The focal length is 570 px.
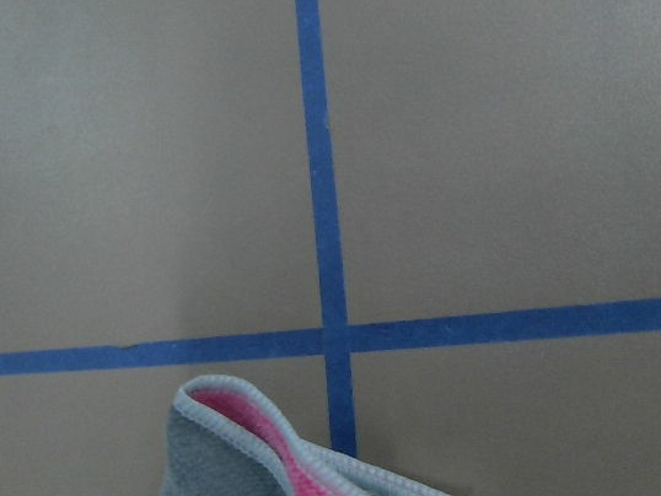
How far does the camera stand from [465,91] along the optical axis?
0.208m

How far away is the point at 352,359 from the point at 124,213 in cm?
12.4

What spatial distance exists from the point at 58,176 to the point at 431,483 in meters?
0.215

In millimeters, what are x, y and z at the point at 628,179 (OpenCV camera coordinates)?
(98, -23, 185)

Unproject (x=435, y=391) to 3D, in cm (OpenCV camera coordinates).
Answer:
(3.7, 5.0, 19.8)

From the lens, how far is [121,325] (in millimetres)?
248

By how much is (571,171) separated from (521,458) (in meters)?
0.098

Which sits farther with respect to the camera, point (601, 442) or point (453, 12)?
point (453, 12)

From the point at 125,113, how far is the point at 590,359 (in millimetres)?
220

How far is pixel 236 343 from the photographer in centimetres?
22.7

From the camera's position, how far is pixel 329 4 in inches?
9.17

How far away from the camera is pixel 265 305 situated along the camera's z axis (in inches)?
8.85

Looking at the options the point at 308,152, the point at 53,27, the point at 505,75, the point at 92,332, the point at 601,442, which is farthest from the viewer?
the point at 53,27

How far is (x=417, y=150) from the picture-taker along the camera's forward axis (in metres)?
0.211

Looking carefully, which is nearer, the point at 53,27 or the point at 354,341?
the point at 354,341

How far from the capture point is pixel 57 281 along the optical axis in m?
0.265

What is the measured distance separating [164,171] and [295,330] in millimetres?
94

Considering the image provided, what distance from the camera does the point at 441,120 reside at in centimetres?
21.0

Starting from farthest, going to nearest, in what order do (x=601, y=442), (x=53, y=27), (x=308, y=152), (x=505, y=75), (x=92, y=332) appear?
(x=53, y=27), (x=92, y=332), (x=308, y=152), (x=505, y=75), (x=601, y=442)

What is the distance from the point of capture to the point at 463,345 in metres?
0.196

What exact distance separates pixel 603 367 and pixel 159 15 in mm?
238

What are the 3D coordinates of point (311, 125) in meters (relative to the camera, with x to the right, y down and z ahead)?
(-0.008, -0.049, 0.228)

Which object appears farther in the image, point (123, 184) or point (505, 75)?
point (123, 184)
